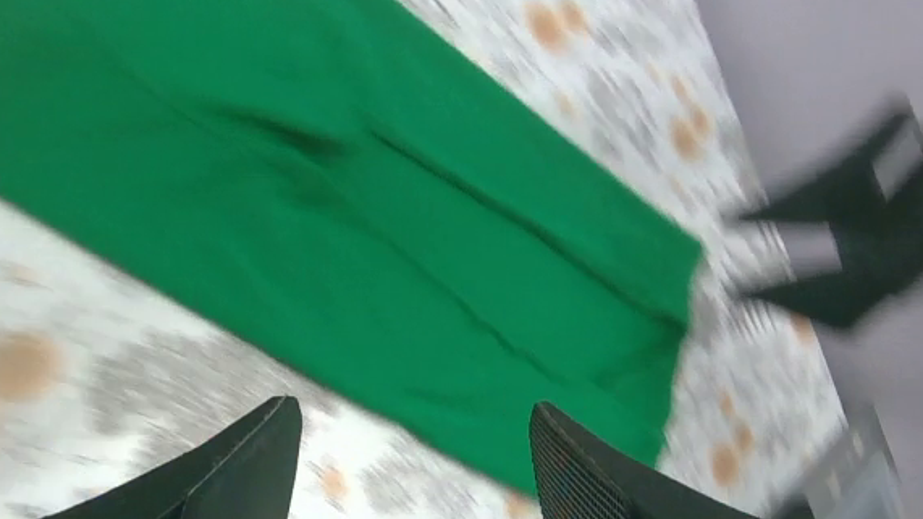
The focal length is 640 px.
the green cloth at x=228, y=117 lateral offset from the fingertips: Left: 102 mm
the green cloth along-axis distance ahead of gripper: 229 mm
